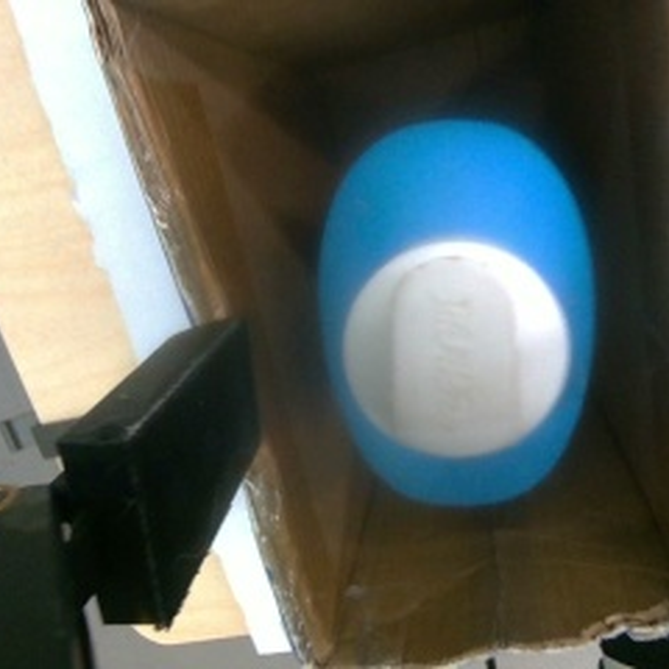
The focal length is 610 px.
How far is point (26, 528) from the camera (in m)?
0.06
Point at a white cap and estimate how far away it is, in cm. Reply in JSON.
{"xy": [455, 338], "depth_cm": 9.2}
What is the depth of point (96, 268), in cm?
30.9
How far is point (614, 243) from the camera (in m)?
0.16
